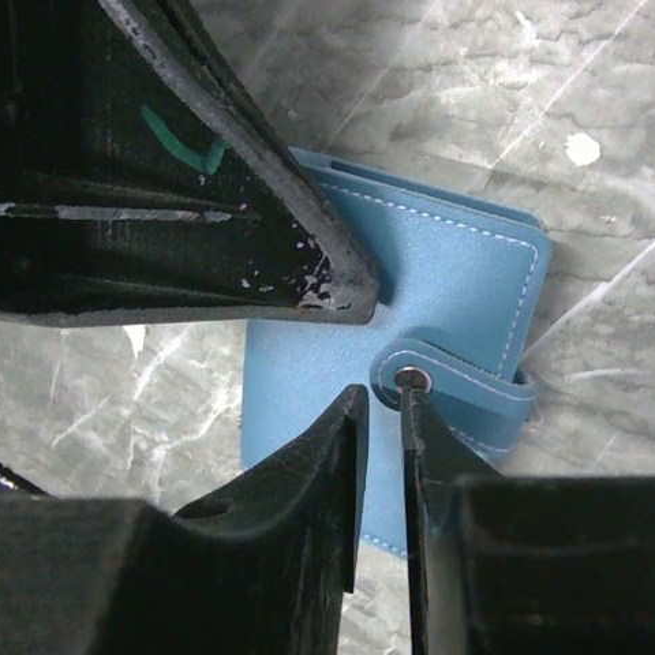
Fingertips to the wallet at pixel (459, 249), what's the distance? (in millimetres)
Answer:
42 mm
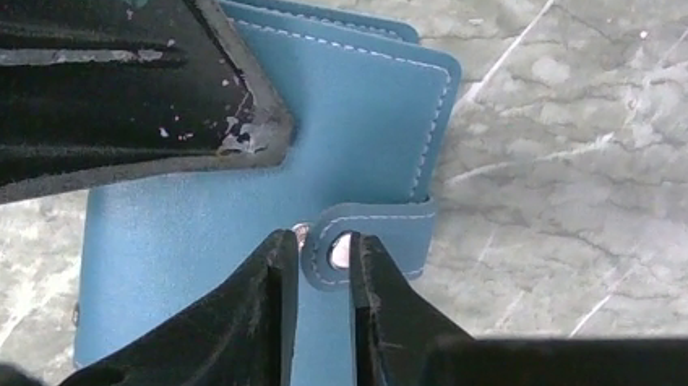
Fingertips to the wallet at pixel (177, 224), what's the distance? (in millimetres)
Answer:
40 mm
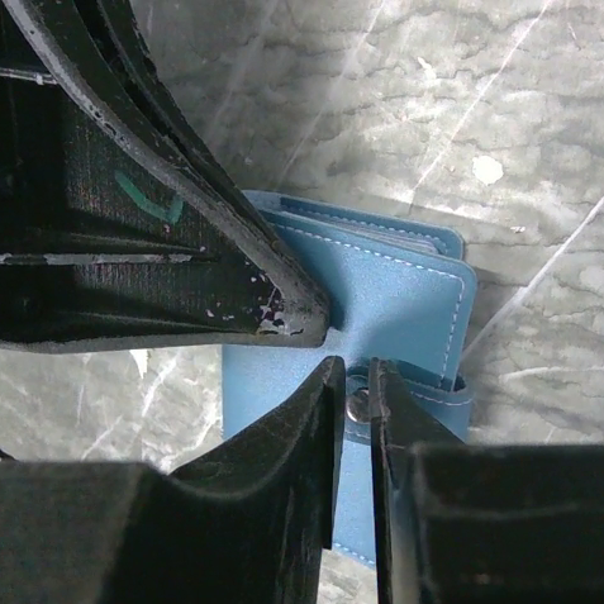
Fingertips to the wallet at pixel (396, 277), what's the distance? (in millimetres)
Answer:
28 mm
